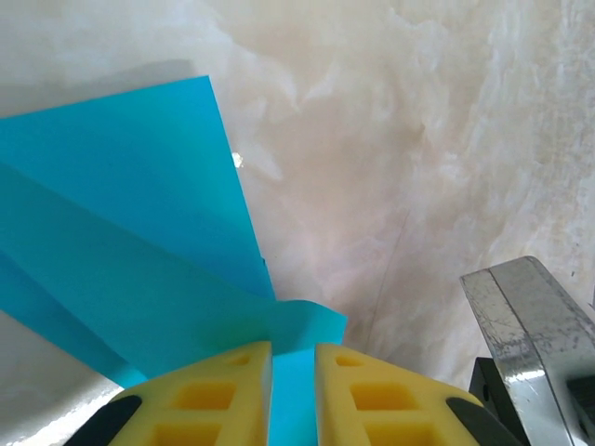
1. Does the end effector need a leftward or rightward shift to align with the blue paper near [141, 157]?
Easy: left.
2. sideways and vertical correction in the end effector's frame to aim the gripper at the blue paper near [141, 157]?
Shift 3.8 centimeters left and 4.8 centimeters up.
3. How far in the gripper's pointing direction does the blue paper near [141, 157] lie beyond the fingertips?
1.9 centimeters forward.
